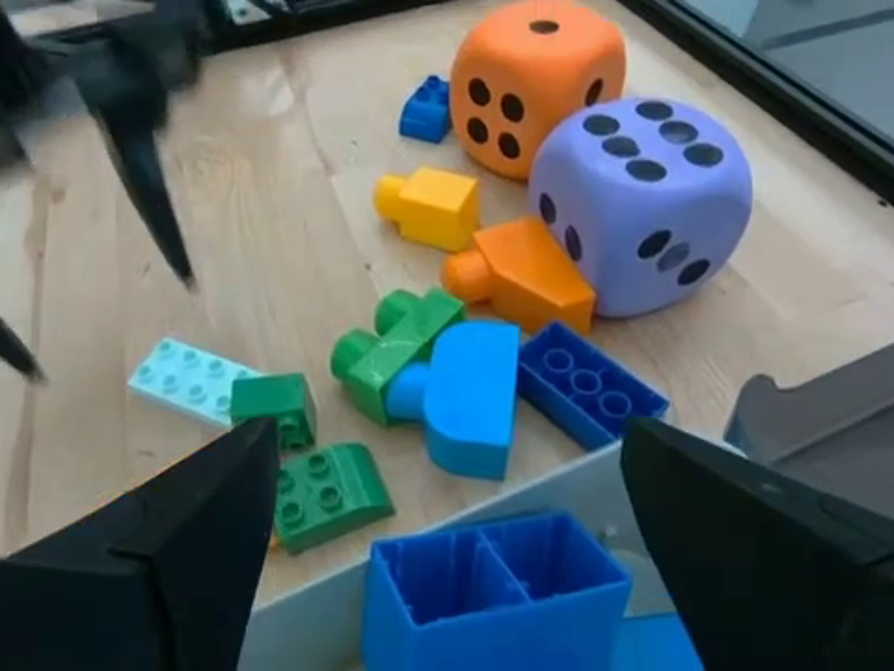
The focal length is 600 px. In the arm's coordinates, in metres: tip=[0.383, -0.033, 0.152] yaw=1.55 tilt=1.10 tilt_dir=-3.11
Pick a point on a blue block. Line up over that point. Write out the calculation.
Blue block: at (494, 571)
Where the gripper would land: (465, 588)
Offset right in the picture ≈ 0.008 m
Offset up in the picture ≈ 0.001 m
Picture right, in the arm's axes = (cos(yaw), sin(yaw)) = (cos(1.55), sin(1.55)) = (0.021, 1.000)
Picture up, in the arm's axes = (-sin(yaw), cos(yaw)) = (-1.000, 0.021)
Move = offset right * picture right + offset up * picture up = 0.008 * (0.021, 1.000) + 0.001 * (-1.000, 0.021) = (-0.001, 0.008) m
New position = tip + move = (0.383, -0.033) + (-0.001, 0.008) = (0.382, -0.025) m
Distance to move = sqrt((-0.001)^2 + 0.008^2) = 0.008 m
Lined up already (within 0.02 m)? 0.008 < 0.02, so yes
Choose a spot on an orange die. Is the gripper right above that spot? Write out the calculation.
Orange die: at (539, 82)
Where the gripper would land: (465, 588)
Offset right in the picture ≈ 0.061 m
Offset up in the picture ≈ 0.263 m
Picture right, in the arm's axes = (cos(yaw), sin(yaw)) = (cos(1.55), sin(1.55)) = (0.021, 1.000)
Picture up, in the arm's axes = (-sin(yaw), cos(yaw)) = (-1.000, 0.021)
Move = offset right * picture right + offset up * picture up = 0.061 * (0.021, 1.000) + 0.263 * (-1.000, 0.021) = (-0.262, 0.067) m
New position = tip + move = (0.383, -0.033) + (-0.262, 0.067) = (0.121, 0.034) m
Distance to move = sqrt((-0.262)^2 + 0.067^2) = 0.270 m
Lined up (within 0.02 m)? 0.270 >= 0.02, so no
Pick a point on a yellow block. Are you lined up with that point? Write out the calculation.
Yellow block: at (433, 198)
Where the gripper would land: (465, 588)
Offset right in the picture ≈ -0.002 m
Offset up in the picture ≈ 0.223 m
Picture right, in the arm's axes = (cos(yaw), sin(yaw)) = (cos(1.55), sin(1.55)) = (0.021, 1.000)
Picture up, in the arm's axes = (-sin(yaw), cos(yaw)) = (-1.000, 0.021)
Move = offset right * picture right + offset up * picture up = -0.002 * (0.021, 1.000) + 0.223 * (-1.000, 0.021) = (-0.223, 0.003) m
New position = tip + move = (0.383, -0.033) + (-0.223, 0.003) = (0.160, -0.030) m
Distance to move = sqrt((-0.223)^2 + 0.003^2) = 0.223 m
Lined up (within 0.02 m)? 0.223 >= 0.02, so no
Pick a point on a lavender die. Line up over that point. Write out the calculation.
Lavender die: at (641, 196)
Where the gripper would land: (465, 588)
Offset right in the picture ≈ 0.087 m
Offset up in the picture ≈ 0.156 m
Picture right, in the arm's axes = (cos(yaw), sin(yaw)) = (cos(1.55), sin(1.55)) = (0.021, 1.000)
Picture up, in the arm's axes = (-sin(yaw), cos(yaw)) = (-1.000, 0.021)
Move = offset right * picture right + offset up * picture up = 0.087 * (0.021, 1.000) + 0.156 * (-1.000, 0.021) = (-0.154, 0.090) m
New position = tip + move = (0.383, -0.033) + (-0.154, 0.090) = (0.229, 0.057) m
Distance to move = sqrt((-0.154)^2 + 0.090^2) = 0.178 m
Lined up already (within 0.02 m)? 0.178 >= 0.02, so no
